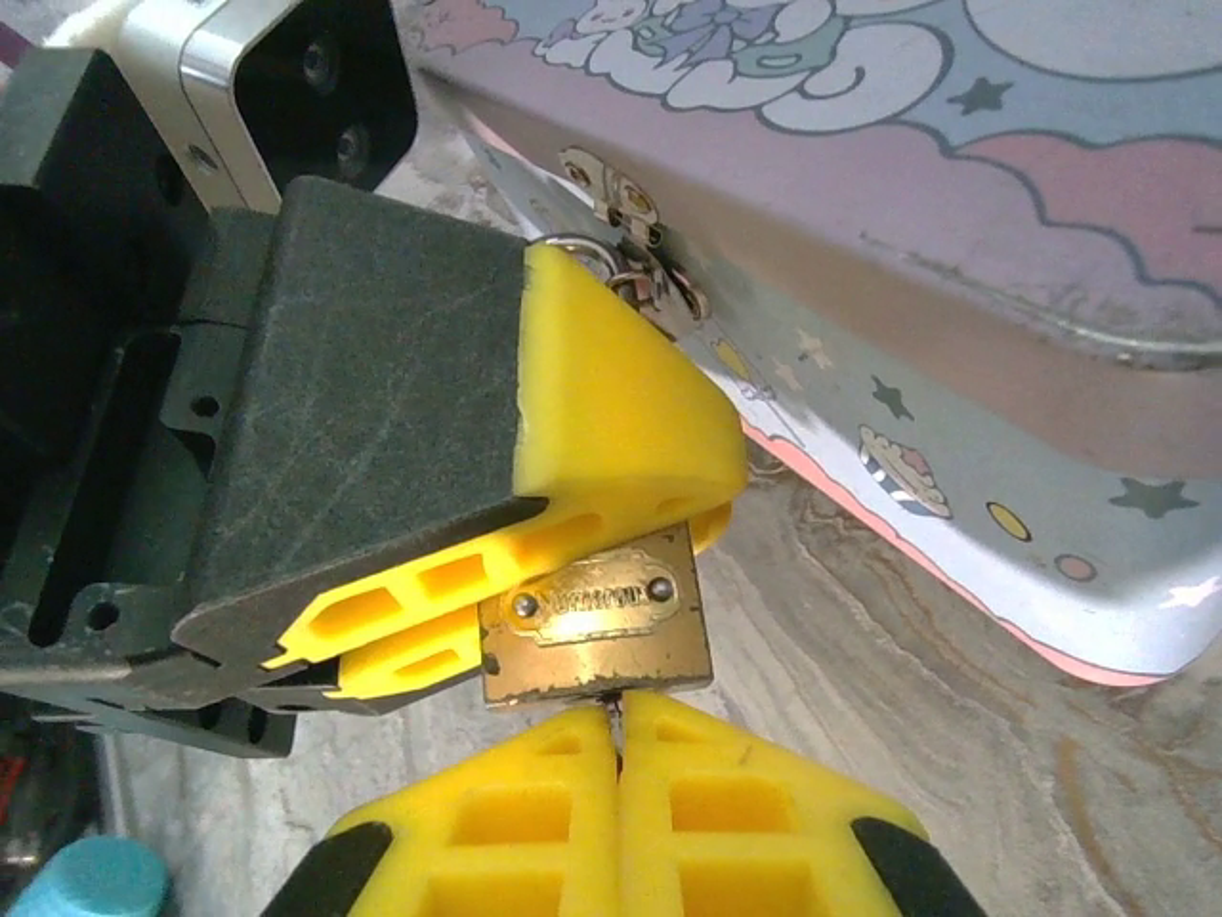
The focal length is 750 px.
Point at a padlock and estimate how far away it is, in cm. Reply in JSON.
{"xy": [596, 623], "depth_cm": 9.6}
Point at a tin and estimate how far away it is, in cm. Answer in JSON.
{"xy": [993, 287], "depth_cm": 6.1}
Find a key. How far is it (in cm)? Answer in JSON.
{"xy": [611, 703], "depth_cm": 9.3}
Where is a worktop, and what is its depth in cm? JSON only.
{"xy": [917, 765], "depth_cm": 14.2}
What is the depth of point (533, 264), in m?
0.090
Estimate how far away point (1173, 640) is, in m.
0.086
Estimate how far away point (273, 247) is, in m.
0.090
